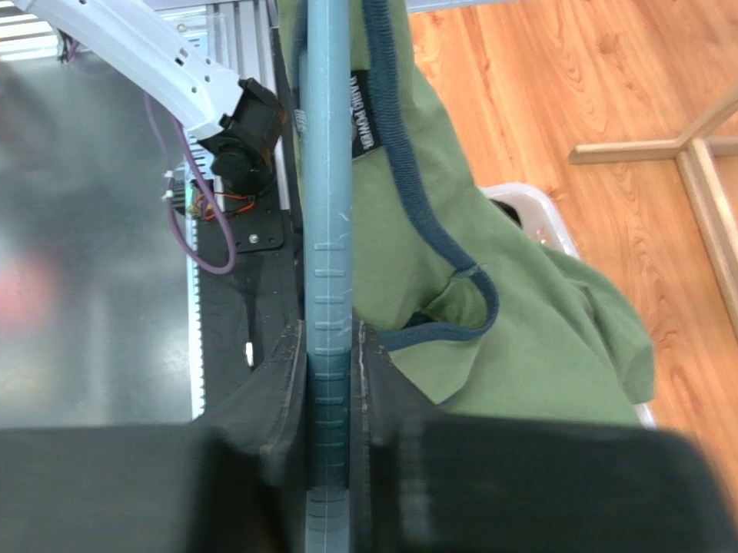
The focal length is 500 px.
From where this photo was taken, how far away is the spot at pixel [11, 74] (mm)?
Around 670 millimetres.

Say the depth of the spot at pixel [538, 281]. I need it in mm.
Around 387 millimetres.

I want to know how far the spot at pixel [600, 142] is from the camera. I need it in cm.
Around 66.6 centimetres.

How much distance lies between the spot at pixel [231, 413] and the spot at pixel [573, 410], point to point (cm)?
Around 30.1 centimetres.

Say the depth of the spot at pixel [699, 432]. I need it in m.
Around 0.547 metres.

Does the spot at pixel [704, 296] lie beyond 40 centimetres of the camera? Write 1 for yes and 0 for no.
1

